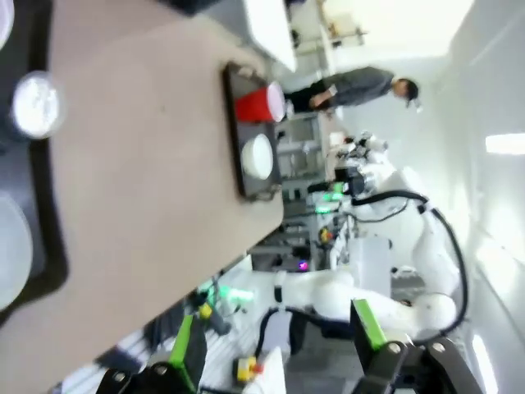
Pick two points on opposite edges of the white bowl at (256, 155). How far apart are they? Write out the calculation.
Actual size ≈ 11.2 cm
Edges: (257, 135), (257, 178)
Size in the image = 178 - 135 = 43 px
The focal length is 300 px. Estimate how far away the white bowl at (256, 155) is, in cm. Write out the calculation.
Distance = focal length * actual size / size in the image = 300 * 11.2 / 43 = 78.1 cm
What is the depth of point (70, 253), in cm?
31.4
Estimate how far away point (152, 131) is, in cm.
47.6
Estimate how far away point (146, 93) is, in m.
0.462
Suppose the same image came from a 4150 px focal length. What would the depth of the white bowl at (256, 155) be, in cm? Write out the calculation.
Distance = focal length * actual size / size in the image = 4150 * 11.2 / 43 = 1080.9 cm
